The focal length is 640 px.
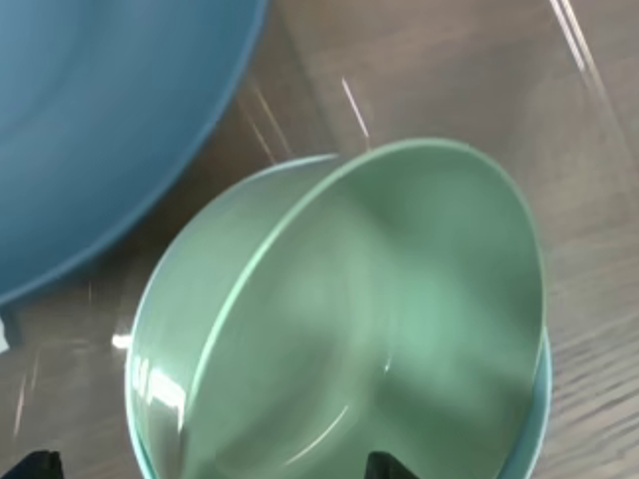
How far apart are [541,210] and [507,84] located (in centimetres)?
5.0

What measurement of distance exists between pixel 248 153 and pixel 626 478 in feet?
0.632

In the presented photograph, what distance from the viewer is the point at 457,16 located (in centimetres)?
25.7

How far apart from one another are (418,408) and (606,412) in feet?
0.354

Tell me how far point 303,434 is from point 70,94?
0.406ft

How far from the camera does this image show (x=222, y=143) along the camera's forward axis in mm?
223

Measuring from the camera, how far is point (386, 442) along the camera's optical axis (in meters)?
0.196

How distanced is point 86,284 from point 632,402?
0.702 ft

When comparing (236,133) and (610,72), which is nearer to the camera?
(236,133)

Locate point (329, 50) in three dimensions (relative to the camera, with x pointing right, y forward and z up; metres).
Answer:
(0.003, 0.238, 0.068)

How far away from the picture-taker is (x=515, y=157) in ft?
0.855

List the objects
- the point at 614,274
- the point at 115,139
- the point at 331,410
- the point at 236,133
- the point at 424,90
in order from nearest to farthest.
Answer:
the point at 115,139 → the point at 331,410 → the point at 236,133 → the point at 424,90 → the point at 614,274

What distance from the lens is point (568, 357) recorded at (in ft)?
0.858

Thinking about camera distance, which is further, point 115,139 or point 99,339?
point 99,339

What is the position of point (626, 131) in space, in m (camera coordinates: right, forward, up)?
(0.120, 0.278, 0.043)

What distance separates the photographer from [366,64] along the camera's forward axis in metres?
0.243

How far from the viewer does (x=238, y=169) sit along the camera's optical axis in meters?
0.223

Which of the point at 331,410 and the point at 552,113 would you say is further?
the point at 552,113

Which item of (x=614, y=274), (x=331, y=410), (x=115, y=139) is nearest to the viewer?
(x=115, y=139)

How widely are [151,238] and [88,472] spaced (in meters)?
0.080

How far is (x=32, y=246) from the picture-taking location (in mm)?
152

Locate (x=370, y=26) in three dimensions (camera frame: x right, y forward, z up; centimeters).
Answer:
(1.8, 24.4, 7.8)

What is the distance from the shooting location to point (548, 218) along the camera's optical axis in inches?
10.37
